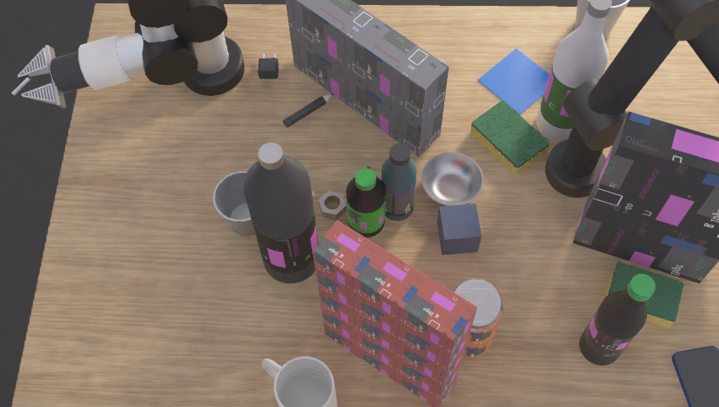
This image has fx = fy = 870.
The picture puts the point at (347, 30) at a depth of 1.31 m.
The distance separating the bottle at (399, 182) and the box at (391, 314) is roughly 0.29 m.
Measured in 3D, the distance from the point at (234, 192) to the point at (349, 165) is 0.19 m.
The range from the camera to the bottle at (399, 182) is 1.27 m.
The z-distance from the camera to the box at (391, 314) is 1.03 m.
The point at (167, 182) has a depth from the camera of 1.41 m.
The distance of the point at (527, 24) from the point at (167, 182) is about 0.69 m.
The depth at the point at (284, 316) is 1.30 m.
